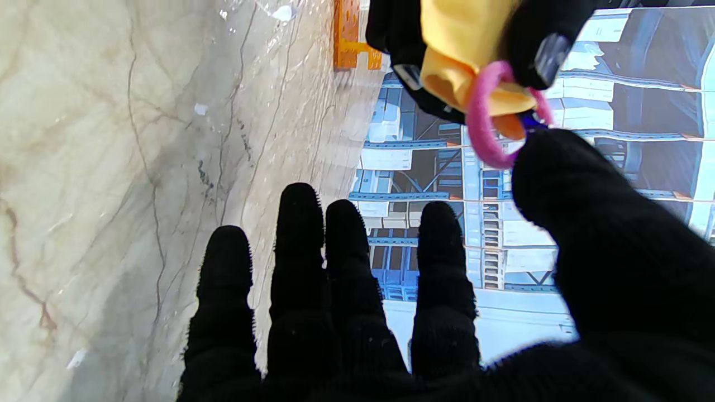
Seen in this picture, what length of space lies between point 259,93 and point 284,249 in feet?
0.630

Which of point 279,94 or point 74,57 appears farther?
point 279,94

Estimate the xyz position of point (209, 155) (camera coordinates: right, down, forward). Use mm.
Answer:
(-102, -31, 210)

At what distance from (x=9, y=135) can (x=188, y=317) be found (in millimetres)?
149

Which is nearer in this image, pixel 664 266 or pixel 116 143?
pixel 664 266

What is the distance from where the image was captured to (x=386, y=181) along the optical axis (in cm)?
63.5

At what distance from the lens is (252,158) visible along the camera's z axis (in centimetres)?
26.5

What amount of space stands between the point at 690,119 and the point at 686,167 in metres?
0.144

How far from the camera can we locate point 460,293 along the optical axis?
10.7cm

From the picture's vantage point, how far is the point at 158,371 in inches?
7.51

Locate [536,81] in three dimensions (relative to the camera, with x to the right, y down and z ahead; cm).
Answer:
(6.0, -3.9, 10.1)

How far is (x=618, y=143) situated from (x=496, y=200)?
0.273m

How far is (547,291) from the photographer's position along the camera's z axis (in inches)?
17.74

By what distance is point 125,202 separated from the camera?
15.5 cm

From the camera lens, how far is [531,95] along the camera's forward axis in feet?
0.350

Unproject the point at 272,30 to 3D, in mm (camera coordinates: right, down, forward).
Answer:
(-74, -150, 268)

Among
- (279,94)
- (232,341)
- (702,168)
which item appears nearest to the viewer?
(232,341)

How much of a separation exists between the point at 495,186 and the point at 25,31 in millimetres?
602

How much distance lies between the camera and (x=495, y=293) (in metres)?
0.461

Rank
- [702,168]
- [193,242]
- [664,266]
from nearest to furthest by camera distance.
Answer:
[664,266] → [193,242] → [702,168]

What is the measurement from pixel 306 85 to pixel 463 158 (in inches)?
15.39

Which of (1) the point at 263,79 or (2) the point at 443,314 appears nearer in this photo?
(2) the point at 443,314

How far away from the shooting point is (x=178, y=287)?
7.80 inches
